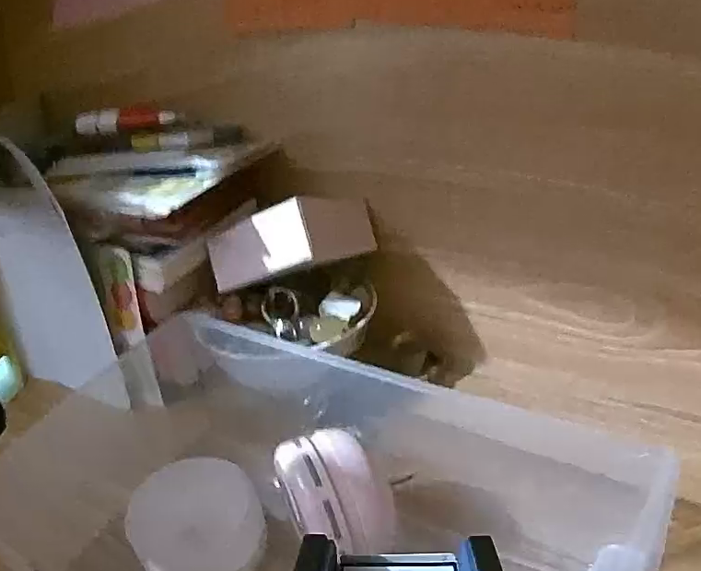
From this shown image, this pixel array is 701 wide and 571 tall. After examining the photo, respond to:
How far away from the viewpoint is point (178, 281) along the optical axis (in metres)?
0.322

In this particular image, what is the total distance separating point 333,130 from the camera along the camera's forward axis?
338mm

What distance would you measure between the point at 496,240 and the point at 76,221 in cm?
24.3

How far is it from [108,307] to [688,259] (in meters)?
0.334

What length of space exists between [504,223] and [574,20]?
0.122 meters

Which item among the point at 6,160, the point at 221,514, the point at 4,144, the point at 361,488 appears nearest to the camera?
the point at 361,488

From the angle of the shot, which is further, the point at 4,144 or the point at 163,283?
the point at 163,283

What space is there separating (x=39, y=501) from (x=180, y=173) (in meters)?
0.192

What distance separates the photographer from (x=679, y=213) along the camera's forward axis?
0.262 meters

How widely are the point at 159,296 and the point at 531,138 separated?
22.1 centimetres

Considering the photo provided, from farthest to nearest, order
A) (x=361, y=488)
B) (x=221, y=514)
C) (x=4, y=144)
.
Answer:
(x=4, y=144)
(x=221, y=514)
(x=361, y=488)

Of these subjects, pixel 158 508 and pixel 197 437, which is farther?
pixel 197 437

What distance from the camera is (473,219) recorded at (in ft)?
1.059

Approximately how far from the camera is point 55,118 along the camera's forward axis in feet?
1.427

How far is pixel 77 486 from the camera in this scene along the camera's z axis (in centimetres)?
24.8

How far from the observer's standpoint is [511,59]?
272mm

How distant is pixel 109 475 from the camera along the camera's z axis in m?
0.266

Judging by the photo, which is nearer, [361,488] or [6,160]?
[361,488]

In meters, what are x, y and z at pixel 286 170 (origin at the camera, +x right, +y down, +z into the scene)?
(-0.042, -0.076, 0.365)

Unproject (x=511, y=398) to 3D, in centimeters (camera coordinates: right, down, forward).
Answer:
(10.2, 7.0, 34.7)

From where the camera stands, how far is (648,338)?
0.298m

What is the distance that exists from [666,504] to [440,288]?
20.8 cm

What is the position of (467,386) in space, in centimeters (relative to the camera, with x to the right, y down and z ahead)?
(7.4, 6.3, 35.3)
